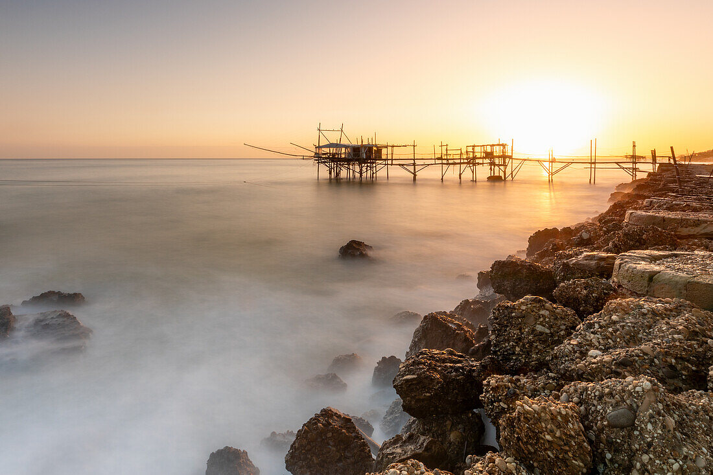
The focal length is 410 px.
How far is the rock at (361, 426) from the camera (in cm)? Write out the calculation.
Edge pixels: (349, 415), (371, 436)
Actual span ~ 37.7 cm
Apparent span = sqrt((371 - 349)**2 + (436 - 415)**2) = 30 px
Depth = focal length * actual span / apparent span = 410 * 37.7 / 30 = 515.2 cm
